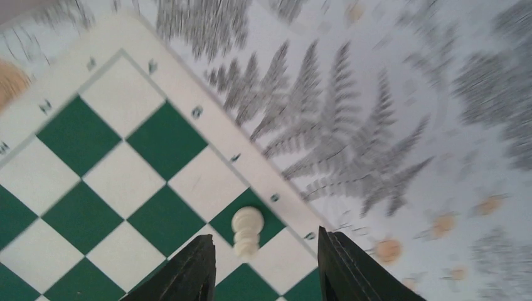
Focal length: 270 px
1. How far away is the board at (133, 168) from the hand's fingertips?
My estimate: 11.5 centimetres.
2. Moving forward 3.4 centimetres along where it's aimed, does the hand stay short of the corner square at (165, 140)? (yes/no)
Yes
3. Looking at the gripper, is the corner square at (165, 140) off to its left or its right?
Going by the photo, left.
